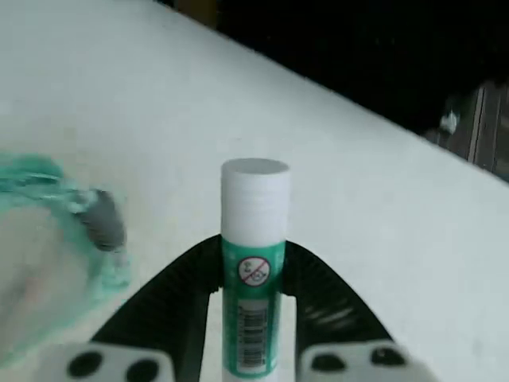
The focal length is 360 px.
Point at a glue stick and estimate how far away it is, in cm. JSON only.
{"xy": [255, 185], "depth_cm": 11.5}
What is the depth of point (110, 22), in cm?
42.2
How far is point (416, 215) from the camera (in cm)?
40.2
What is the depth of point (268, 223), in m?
0.119
